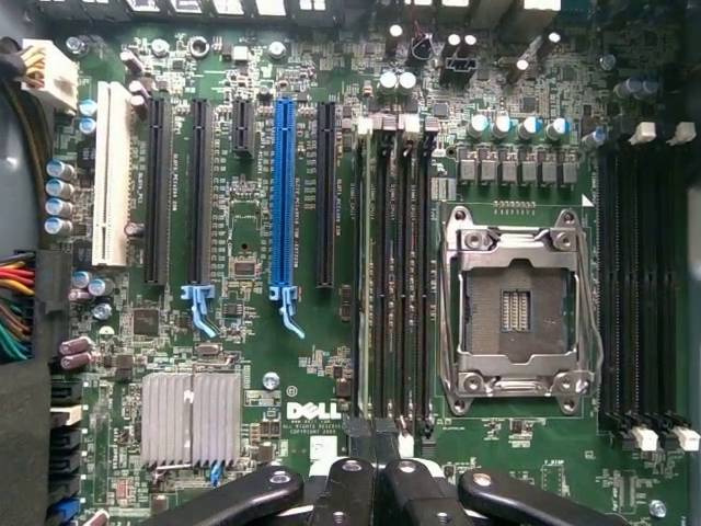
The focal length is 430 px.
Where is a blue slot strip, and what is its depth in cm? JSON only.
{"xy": [283, 290], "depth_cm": 20.0}
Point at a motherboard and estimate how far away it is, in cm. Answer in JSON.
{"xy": [398, 219], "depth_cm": 21.6}
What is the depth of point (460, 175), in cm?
21.5
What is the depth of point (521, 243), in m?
0.213
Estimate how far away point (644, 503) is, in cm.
21.8
